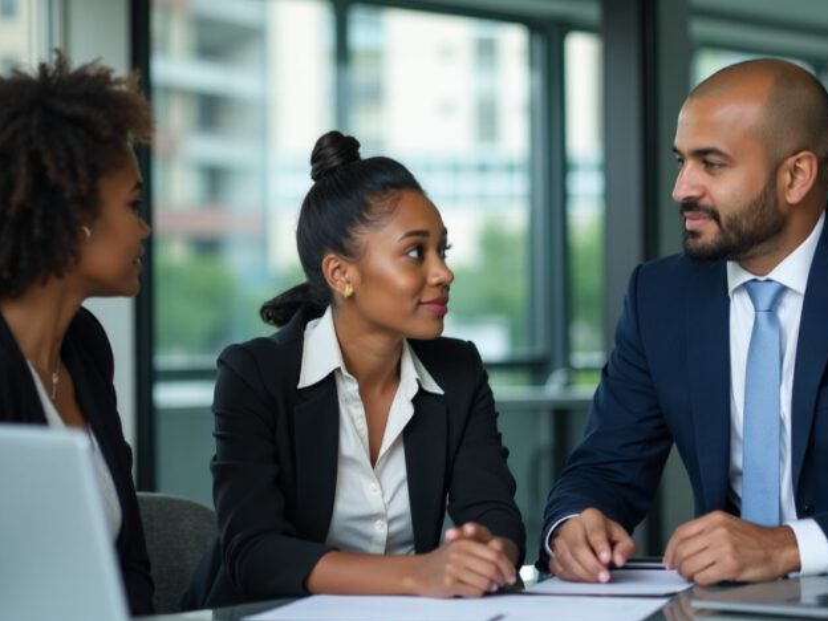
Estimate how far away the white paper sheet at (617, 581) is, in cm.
205.5
